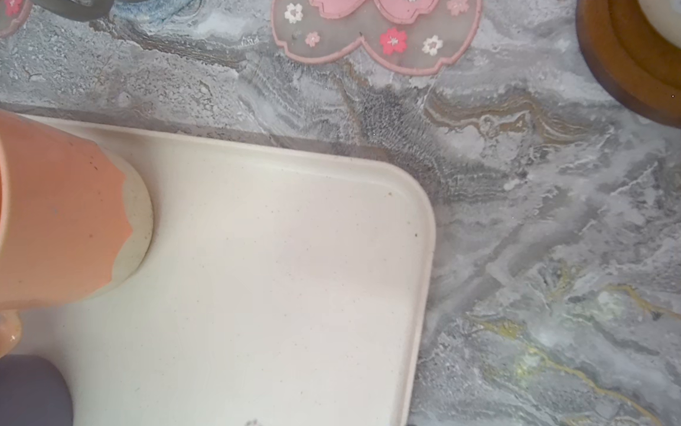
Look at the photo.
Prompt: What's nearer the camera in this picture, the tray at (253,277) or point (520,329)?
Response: Going with point (520,329).

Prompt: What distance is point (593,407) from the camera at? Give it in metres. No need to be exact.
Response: Point (593,407) sits about 0.18 m away.

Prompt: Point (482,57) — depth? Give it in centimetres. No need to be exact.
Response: It's 21 cm away.

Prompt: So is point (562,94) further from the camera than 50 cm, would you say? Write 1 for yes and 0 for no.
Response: 0

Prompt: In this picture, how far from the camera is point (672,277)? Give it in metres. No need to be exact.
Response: Roughly 0.18 m from the viewpoint.

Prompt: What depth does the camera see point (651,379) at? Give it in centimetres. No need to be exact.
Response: I'd say 18 cm.

